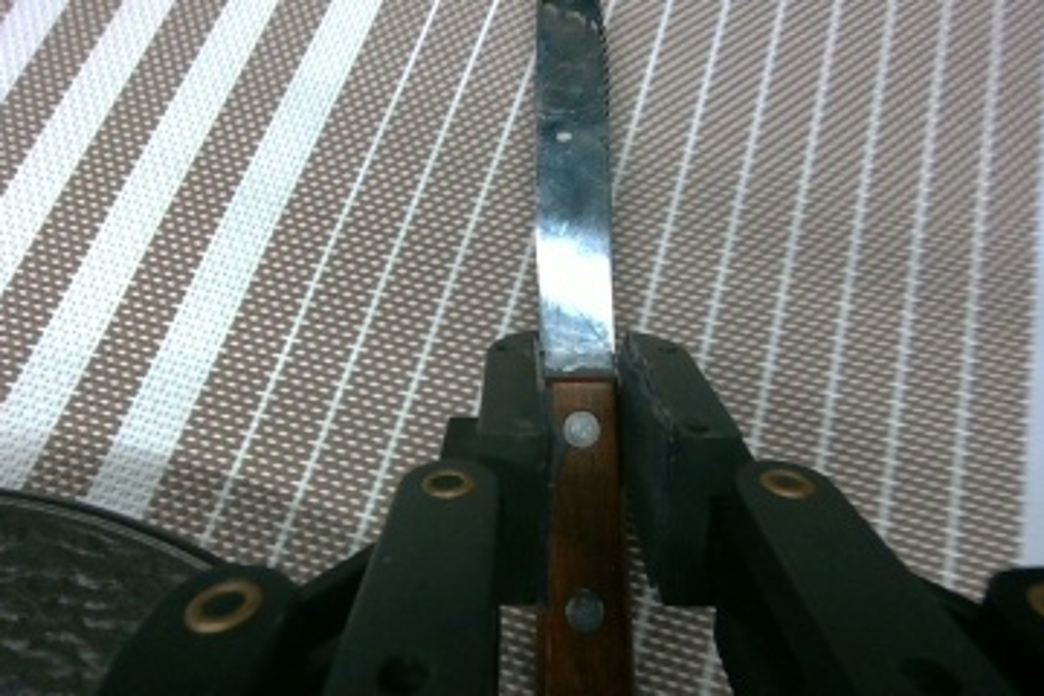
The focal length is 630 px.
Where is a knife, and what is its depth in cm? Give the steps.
Pixel: (575, 230)
Opposite edges: (540, 346), (613, 346)
Apparent size = 613 - 540 = 73 px
True size ≈ 1.1 cm
Depth = focal length × true size / apparent size = 630 × 1.1 / 73 = 9.5 cm
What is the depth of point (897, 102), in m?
0.142
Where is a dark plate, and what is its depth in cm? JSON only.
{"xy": [18, 578], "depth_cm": 8.8}
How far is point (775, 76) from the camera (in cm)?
14.2
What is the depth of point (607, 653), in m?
0.083
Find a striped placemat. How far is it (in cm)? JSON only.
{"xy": [204, 218], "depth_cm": 12.8}
